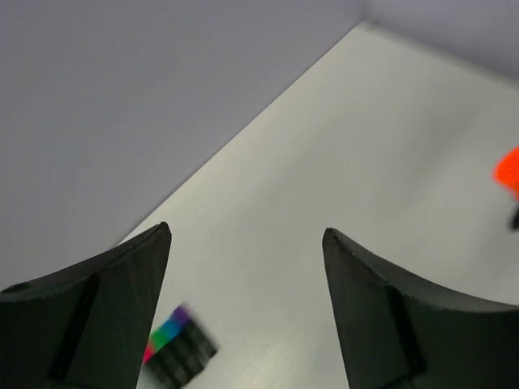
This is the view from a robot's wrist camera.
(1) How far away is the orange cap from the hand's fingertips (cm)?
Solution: 14.4 cm
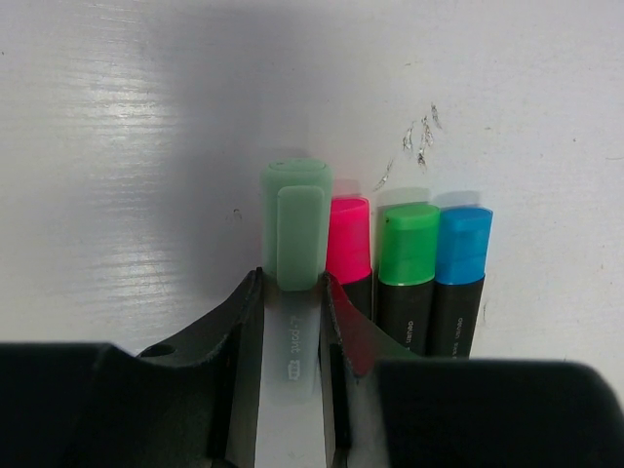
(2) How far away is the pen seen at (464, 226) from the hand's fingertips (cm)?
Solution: 7.9 cm
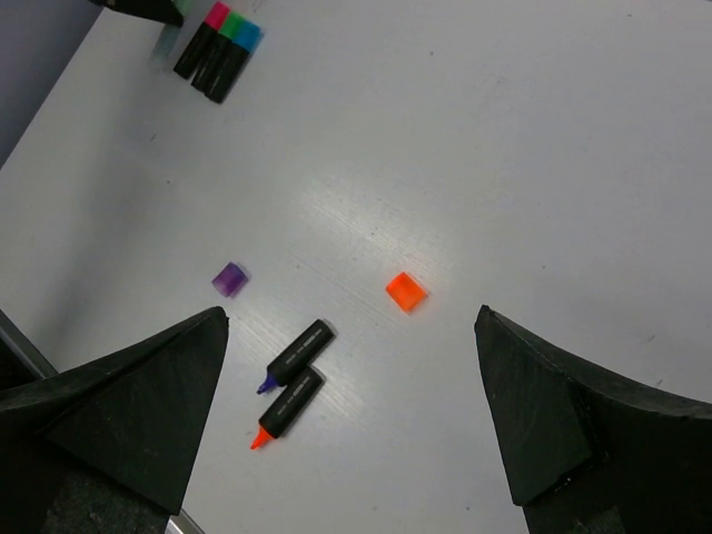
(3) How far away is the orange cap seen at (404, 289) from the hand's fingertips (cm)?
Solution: 27.4 cm
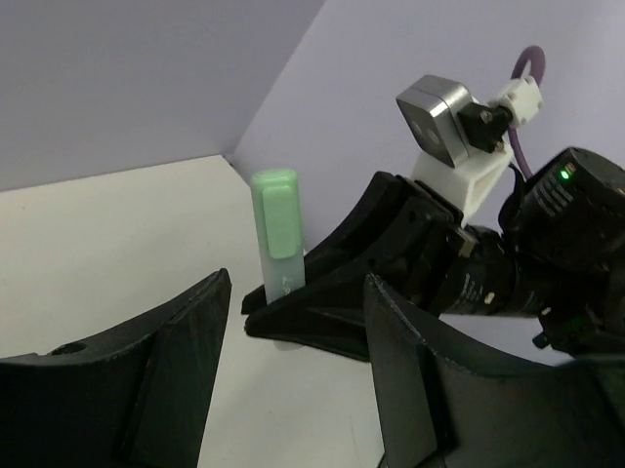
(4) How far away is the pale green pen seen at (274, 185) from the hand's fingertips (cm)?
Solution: 5.4 cm
